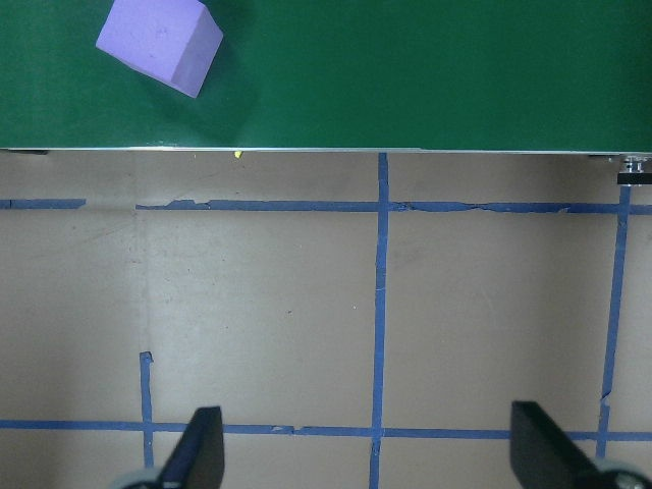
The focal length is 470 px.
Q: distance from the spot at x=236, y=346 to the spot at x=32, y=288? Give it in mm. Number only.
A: 224
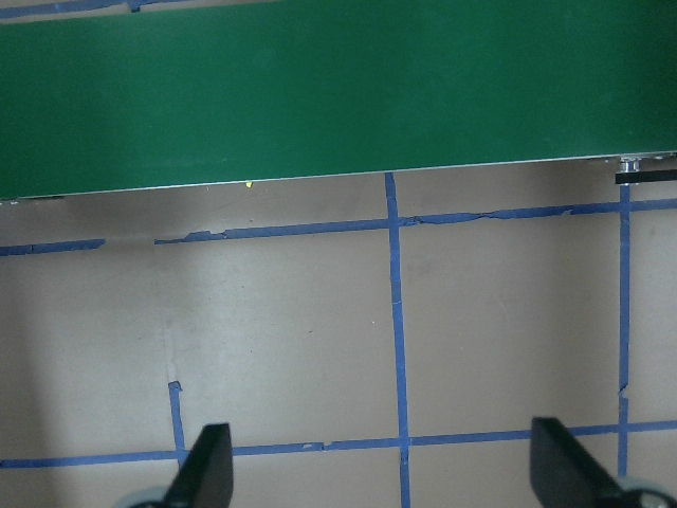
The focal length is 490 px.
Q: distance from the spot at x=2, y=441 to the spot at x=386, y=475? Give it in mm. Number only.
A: 430
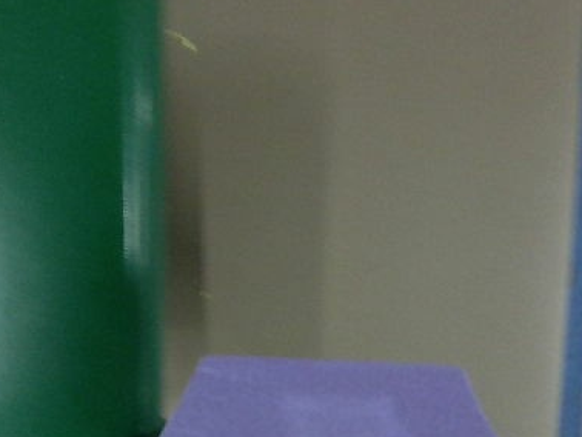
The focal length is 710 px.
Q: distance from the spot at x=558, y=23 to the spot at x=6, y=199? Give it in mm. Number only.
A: 190
